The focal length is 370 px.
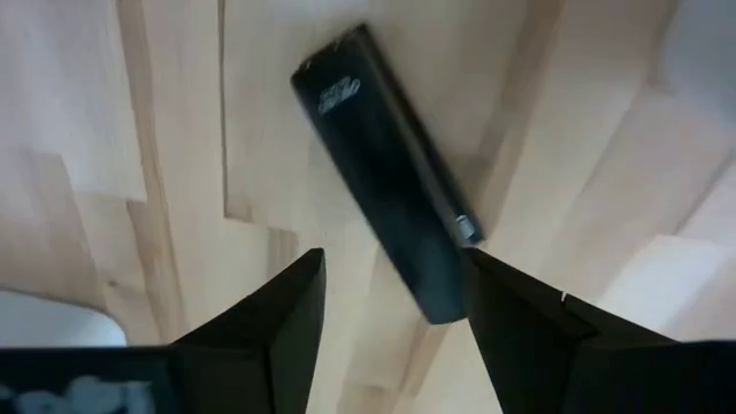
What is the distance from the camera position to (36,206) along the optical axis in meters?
0.218

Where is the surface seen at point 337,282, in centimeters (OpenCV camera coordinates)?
(-1.7, 4.7, 22.8)

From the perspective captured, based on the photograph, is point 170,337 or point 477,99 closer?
point 477,99

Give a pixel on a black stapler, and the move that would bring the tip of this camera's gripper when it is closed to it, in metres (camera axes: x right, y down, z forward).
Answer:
(391,173), offset (-0.001, -0.030, 0.027)

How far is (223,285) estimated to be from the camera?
0.784ft

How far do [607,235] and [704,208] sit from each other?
1.71 inches

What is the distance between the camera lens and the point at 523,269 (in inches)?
8.30

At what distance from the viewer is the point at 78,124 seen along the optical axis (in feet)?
0.615

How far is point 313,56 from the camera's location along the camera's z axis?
6.31 inches

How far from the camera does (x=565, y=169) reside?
17.7cm

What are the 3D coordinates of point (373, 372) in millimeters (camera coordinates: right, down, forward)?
(5, 122, 272)

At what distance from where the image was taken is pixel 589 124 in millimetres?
165

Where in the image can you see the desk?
(174, 138)

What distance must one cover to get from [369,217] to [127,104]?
133 millimetres

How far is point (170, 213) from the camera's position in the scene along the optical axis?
21.2 cm

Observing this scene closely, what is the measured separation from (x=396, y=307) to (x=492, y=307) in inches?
6.13

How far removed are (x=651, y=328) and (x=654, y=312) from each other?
0.014 meters

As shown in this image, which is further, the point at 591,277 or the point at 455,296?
the point at 591,277

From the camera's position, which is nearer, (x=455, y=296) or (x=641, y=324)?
(x=455, y=296)
